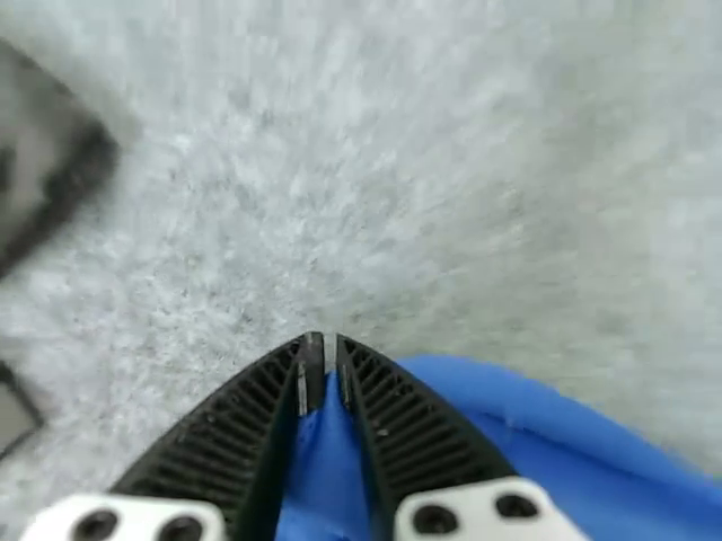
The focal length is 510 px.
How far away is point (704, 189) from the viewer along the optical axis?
0.158 m

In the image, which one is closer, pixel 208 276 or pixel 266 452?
pixel 266 452

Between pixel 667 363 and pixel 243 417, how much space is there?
0.137 m

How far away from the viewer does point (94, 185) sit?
13.4cm

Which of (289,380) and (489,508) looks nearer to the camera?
(489,508)

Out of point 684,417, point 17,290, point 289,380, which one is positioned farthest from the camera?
point 684,417

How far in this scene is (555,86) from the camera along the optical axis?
14.8cm

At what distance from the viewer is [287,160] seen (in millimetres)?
140

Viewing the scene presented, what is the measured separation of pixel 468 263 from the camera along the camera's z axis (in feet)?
0.492

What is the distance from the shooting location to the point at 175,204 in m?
0.137

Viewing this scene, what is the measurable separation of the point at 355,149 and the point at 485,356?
72 mm

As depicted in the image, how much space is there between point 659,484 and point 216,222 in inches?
5.36

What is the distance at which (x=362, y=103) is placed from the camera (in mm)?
141

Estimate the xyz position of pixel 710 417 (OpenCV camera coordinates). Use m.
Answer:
(0.118, 0.050, 0.167)

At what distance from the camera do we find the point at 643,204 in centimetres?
15.6

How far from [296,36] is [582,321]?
0.117m

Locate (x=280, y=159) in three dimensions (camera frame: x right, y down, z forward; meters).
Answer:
(-0.018, -0.028, 0.140)

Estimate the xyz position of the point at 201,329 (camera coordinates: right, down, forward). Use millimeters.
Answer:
(-40, 18, 141)

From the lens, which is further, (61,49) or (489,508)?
(61,49)

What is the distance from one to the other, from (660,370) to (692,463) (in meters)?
0.036

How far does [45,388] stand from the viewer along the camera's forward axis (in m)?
0.137

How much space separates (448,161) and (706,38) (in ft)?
0.291

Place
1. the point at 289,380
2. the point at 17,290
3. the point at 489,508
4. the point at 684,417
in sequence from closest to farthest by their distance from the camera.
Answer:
1. the point at 489,508
2. the point at 289,380
3. the point at 17,290
4. the point at 684,417
